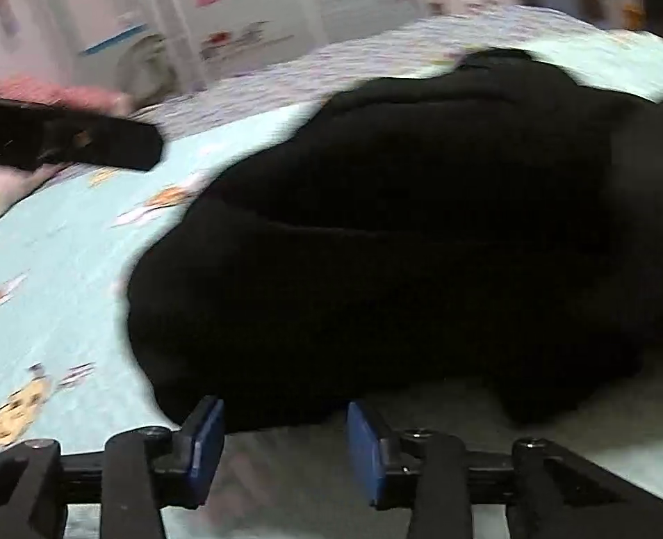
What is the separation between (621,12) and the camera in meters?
2.388

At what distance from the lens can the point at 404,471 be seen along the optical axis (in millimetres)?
88

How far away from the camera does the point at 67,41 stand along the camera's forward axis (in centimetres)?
253.9

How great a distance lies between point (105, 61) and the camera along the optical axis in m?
2.600

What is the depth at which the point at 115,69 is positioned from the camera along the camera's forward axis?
2.628 meters
